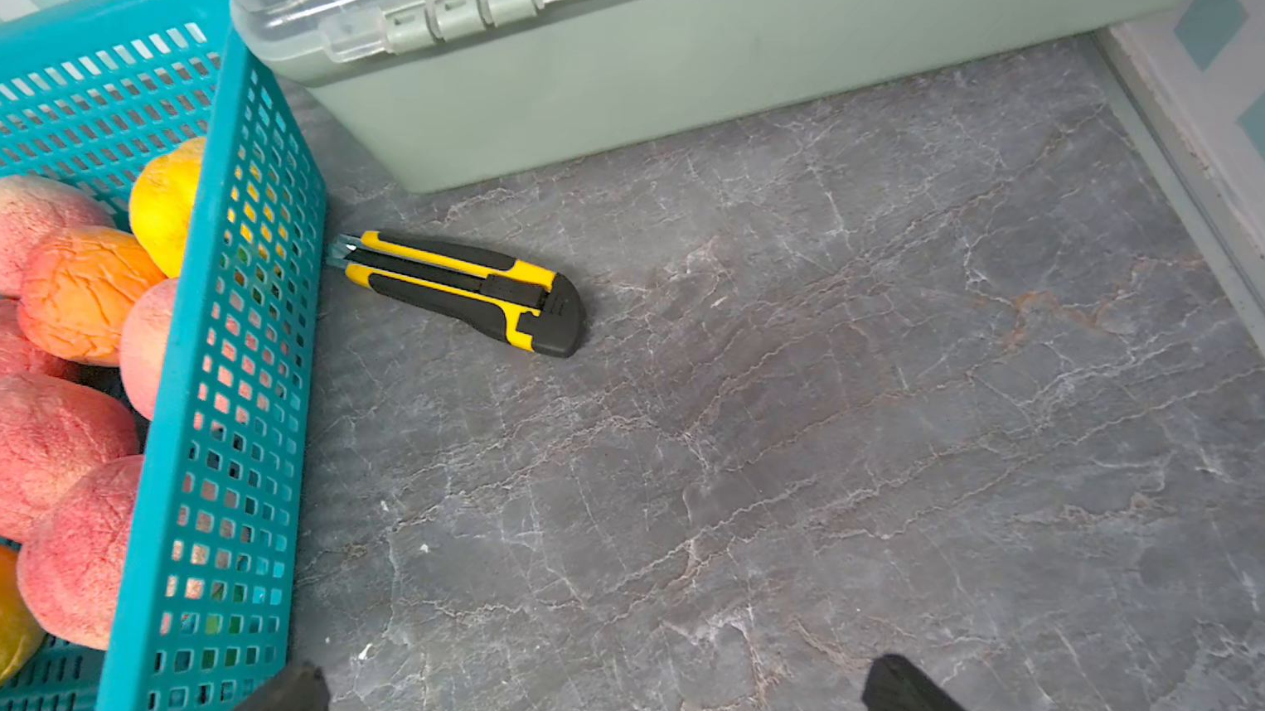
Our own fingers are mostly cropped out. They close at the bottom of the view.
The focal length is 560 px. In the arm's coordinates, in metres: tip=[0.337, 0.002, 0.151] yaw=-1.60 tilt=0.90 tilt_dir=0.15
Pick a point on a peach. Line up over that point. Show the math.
Peach: pixel (38, 430)
Where the gripper would land: (669, 680)
Error right in the image: about -0.270 m
Error up in the image: about 0.090 m
Image right, in the arm's axes = (cos(yaw), sin(yaw)) = (cos(-1.60), sin(-1.60)) = (-0.029, -1.000)
Image up, in the arm's axes = (-sin(yaw), cos(yaw)) = (1.000, -0.029)
Move = error right * image right + error up * image up = -0.270 * (-0.029, -1.000) + 0.090 * (1.000, -0.029) = (0.098, 0.267) m
New position = tip + move = (0.337, 0.002) + (0.098, 0.267) = (0.435, 0.269) m
Length of the move = sqrt(0.098^2 + 0.267^2) = 0.284 m
Lined up to begin with (within 0.02 m)? 0.284 >= 0.02, so no
